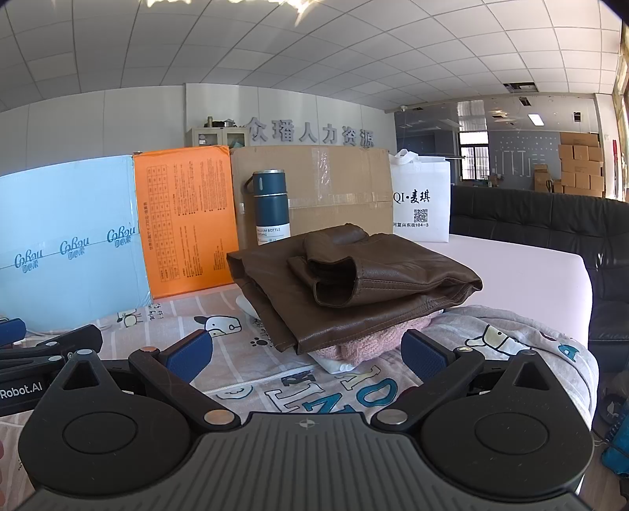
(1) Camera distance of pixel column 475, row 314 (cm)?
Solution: Roughly 31 centimetres.
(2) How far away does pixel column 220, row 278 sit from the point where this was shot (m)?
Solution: I'd estimate 0.59 metres.
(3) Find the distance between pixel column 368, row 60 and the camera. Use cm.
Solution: Pixel column 368, row 60 sits about 311 centimetres away.
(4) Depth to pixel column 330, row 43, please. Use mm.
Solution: Looks like 2690 millimetres.
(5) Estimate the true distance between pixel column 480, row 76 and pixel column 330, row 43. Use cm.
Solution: I get 231 centimetres.
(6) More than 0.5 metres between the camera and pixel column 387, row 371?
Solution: nope
